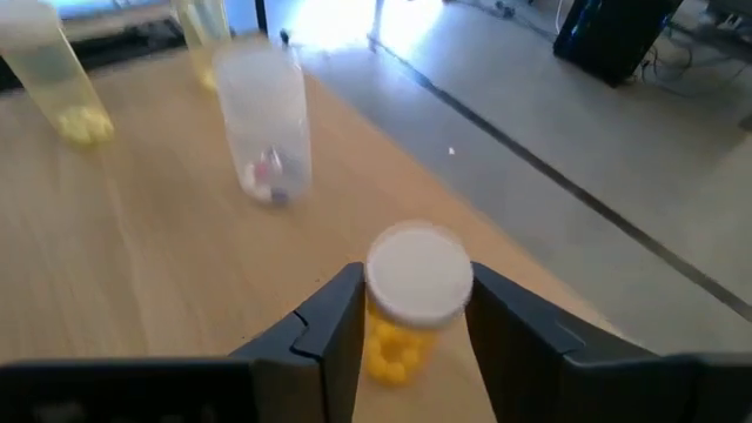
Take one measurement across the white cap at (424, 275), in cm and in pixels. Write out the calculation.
Physical span ≈ 2.5 cm
Edges: (366, 275), (472, 275)
Apparent span = 472 - 366 = 106 px
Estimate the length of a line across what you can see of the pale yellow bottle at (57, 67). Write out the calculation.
Physical span ≈ 2.5 cm
Edges: (24, 85), (77, 58)
Apparent span = √((77 - 24)² + (85 - 58)²) = 59 px
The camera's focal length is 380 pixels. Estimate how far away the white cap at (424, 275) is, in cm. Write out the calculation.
Distance from the camera = focal length · physical span / apparent span = 380 · 2.5 / 106 = 9.0 cm
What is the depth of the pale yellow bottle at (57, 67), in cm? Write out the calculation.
Distance from the camera = focal length · physical span / apparent span = 380 · 2.5 / 59 = 16.1 cm
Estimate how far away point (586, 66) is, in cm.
231.7
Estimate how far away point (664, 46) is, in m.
2.352
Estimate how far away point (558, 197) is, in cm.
160.3
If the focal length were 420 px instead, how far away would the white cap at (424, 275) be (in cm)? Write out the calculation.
Distance from the camera = focal length · physical span / apparent span = 420 · 2.5 / 106 = 9.9 cm
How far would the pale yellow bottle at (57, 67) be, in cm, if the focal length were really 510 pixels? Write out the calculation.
Distance from the camera = focal length · physical span / apparent span = 510 · 2.5 / 59 = 21.6 cm
